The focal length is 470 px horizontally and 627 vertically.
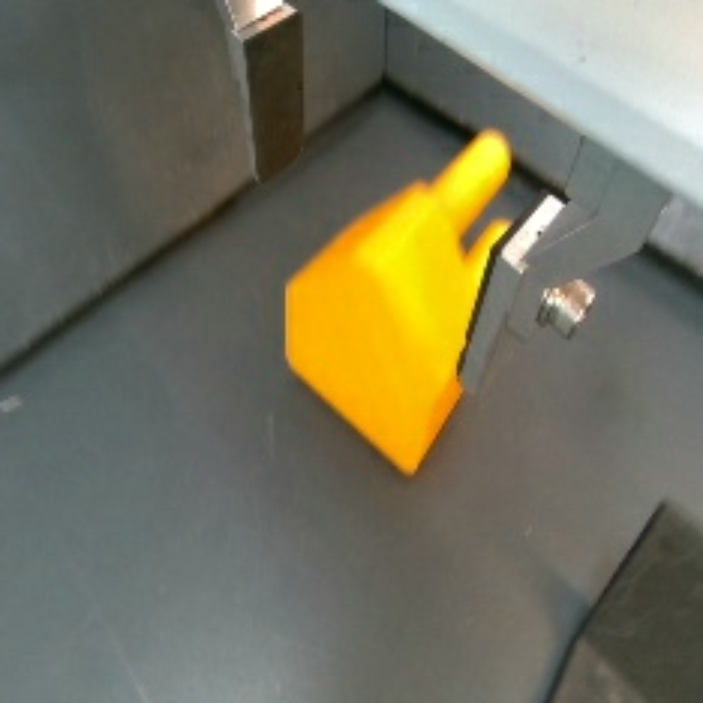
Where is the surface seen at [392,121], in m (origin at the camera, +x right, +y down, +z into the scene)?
(0.025, -0.106, 0.288)

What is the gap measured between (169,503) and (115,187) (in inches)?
4.40

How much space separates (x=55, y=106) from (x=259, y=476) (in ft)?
0.48

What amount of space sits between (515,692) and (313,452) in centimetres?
8.9

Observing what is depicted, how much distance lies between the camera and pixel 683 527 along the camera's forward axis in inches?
5.31

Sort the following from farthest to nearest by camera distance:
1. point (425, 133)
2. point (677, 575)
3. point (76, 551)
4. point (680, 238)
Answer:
point (425, 133)
point (680, 238)
point (76, 551)
point (677, 575)

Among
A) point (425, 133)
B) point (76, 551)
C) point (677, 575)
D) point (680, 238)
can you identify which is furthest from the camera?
point (425, 133)

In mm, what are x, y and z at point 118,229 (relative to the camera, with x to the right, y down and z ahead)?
(-106, -42, 209)

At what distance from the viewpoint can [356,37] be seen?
0.28 meters

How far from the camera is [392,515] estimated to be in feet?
0.56

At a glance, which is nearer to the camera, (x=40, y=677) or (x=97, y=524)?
(x=40, y=677)

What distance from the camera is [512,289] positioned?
4.19 inches

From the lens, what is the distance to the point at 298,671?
14.7 centimetres

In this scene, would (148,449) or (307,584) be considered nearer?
(307,584)

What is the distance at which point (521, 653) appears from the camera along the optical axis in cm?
15.2

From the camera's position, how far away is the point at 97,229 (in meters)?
0.20

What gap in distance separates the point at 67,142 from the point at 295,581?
0.549 ft

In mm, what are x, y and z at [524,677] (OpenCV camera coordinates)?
(54, 77, 149)

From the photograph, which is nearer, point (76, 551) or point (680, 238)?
point (76, 551)

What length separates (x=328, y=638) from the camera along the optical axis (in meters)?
0.15

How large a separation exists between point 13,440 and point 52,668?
0.234ft

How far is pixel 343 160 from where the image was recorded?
26.8 cm

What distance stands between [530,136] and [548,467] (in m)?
0.14
